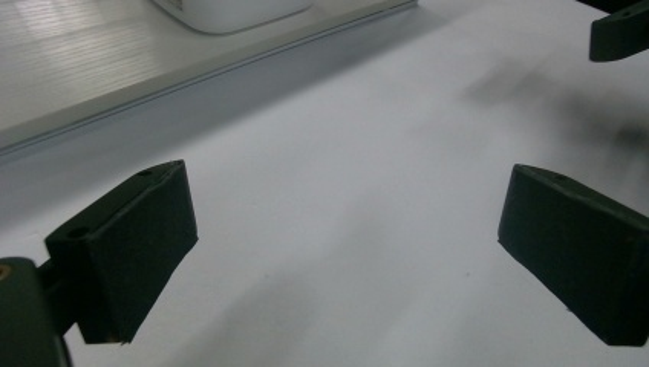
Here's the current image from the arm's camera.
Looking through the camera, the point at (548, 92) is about 28.1 cm away.
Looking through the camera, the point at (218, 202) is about 16.5 cm away.
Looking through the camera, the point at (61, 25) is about 21.3 cm away.
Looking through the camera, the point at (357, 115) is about 22.3 cm away.
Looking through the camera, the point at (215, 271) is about 14.3 cm away.
